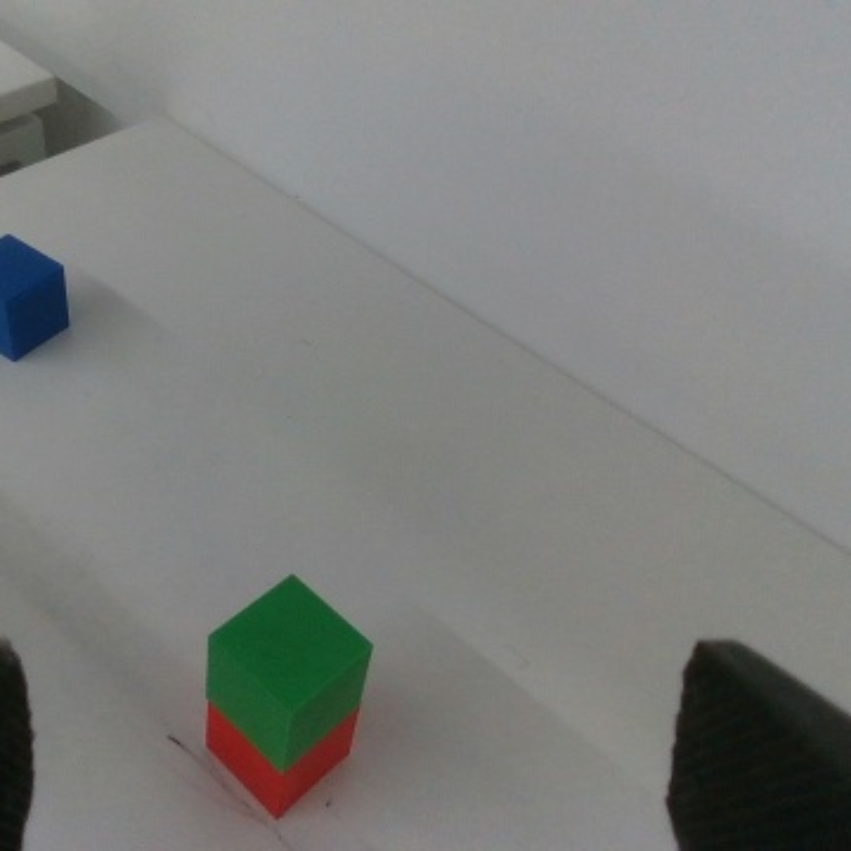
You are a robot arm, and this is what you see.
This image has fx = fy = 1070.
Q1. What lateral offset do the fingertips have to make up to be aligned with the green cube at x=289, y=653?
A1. left: 0.011 meters

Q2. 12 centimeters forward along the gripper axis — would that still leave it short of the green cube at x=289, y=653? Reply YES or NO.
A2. YES

